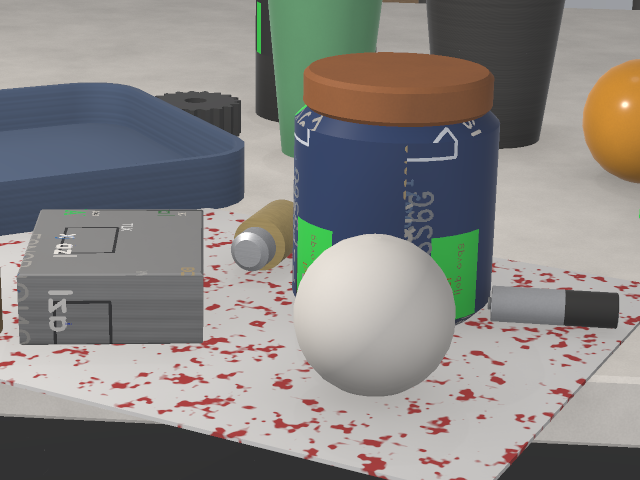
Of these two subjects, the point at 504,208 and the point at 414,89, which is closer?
the point at 414,89

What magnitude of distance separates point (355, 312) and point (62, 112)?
0.45m

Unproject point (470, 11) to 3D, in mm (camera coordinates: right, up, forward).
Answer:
(85, 129, 853)

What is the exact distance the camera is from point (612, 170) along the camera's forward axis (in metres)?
0.80

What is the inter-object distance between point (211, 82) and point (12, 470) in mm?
1178

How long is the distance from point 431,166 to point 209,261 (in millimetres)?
144

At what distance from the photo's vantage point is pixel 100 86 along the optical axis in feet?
2.97

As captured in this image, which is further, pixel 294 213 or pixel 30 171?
pixel 30 171

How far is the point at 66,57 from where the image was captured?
3.681 feet

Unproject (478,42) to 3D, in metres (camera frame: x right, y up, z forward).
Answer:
(0.090, 0.112, 0.858)

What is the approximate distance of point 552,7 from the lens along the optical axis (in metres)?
0.86

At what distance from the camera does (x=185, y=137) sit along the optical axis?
2.732 ft

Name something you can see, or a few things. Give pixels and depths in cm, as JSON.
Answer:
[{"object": "ball", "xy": [374, 315], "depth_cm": 50.0}, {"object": "box", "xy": [113, 278], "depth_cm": 56.6}]

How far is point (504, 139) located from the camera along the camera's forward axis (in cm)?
88.1

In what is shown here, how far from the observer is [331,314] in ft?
1.66

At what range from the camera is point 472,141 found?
571mm

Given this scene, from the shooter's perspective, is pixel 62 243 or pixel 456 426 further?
pixel 62 243

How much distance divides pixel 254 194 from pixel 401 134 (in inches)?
8.96
